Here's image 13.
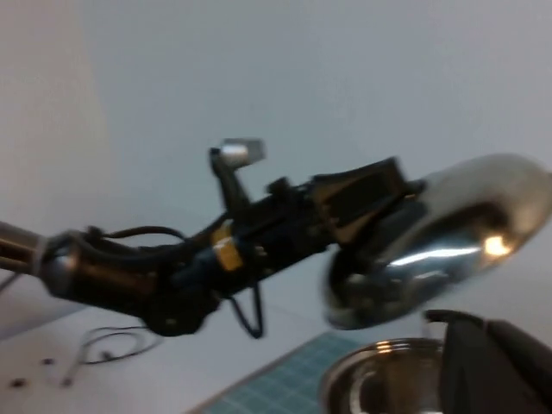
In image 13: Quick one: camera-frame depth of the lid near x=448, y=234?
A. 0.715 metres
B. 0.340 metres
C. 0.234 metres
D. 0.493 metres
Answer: B
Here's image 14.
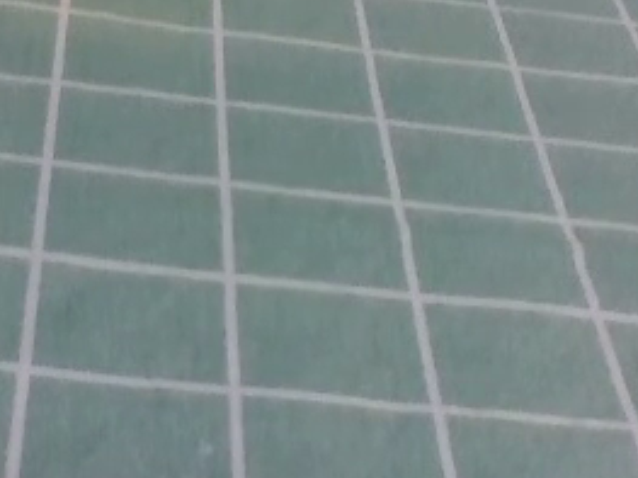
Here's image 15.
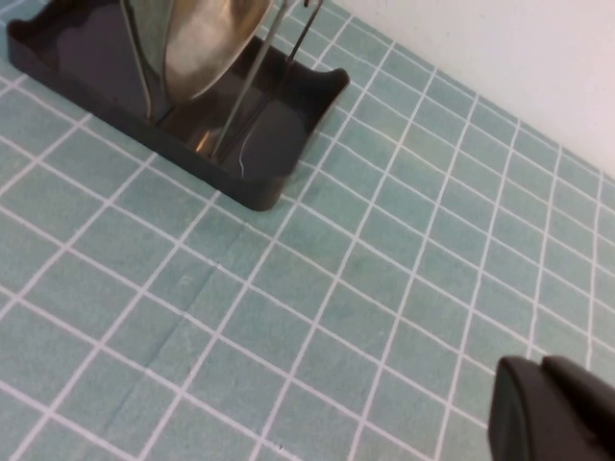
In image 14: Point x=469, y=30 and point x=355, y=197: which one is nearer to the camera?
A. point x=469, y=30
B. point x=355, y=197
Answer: B
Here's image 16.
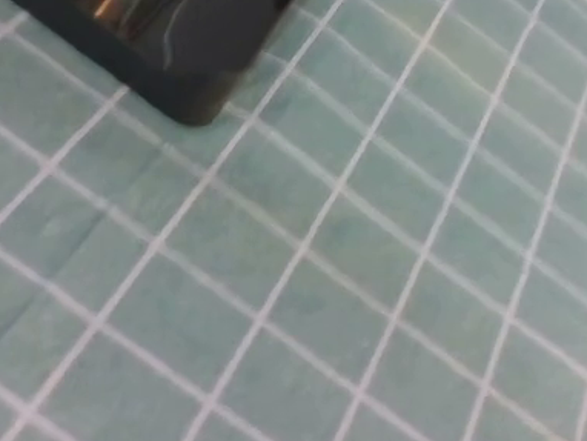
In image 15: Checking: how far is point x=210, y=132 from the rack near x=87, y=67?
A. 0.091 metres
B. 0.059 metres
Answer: A
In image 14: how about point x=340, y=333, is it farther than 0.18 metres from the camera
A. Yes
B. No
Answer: A
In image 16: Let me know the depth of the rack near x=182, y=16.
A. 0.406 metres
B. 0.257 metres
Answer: A
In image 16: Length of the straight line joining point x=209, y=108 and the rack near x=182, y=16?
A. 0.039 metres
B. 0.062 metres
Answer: B
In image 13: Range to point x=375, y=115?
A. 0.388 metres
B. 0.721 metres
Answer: B
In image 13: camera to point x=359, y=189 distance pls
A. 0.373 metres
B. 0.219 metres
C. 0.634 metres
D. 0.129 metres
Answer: A
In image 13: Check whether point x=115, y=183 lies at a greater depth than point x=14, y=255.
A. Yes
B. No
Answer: A
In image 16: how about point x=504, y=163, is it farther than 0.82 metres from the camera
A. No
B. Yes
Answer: A
